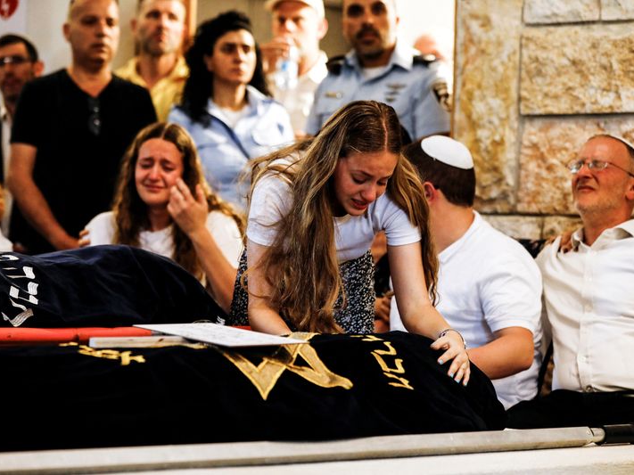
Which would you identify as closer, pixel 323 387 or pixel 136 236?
pixel 323 387

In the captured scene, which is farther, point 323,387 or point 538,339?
point 538,339

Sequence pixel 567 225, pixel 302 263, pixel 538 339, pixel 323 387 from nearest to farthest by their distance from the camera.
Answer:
1. pixel 323 387
2. pixel 302 263
3. pixel 538 339
4. pixel 567 225

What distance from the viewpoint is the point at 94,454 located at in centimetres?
291

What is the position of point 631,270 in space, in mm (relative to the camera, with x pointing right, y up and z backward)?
(884, -93, -5652)

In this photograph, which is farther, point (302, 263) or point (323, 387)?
point (302, 263)

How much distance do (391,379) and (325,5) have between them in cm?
511

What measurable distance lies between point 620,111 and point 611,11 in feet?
1.10

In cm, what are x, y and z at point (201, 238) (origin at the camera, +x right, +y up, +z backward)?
(-36, 0, -627)

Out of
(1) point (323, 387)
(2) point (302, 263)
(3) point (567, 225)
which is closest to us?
(1) point (323, 387)

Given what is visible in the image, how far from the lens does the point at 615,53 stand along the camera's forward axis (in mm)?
6642

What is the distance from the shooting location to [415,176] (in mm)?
4703

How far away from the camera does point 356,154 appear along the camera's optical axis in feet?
14.1

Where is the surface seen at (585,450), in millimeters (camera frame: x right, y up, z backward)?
(492, -390, -3687)

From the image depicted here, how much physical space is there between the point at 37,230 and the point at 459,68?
1.72 metres

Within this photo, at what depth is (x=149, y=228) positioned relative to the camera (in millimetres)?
6657

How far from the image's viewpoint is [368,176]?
429cm

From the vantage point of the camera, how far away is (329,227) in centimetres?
434

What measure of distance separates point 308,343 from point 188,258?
2863 millimetres

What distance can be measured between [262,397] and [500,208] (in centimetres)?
381

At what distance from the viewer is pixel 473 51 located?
7015 mm

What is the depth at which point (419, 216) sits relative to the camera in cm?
458

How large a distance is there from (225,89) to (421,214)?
350cm
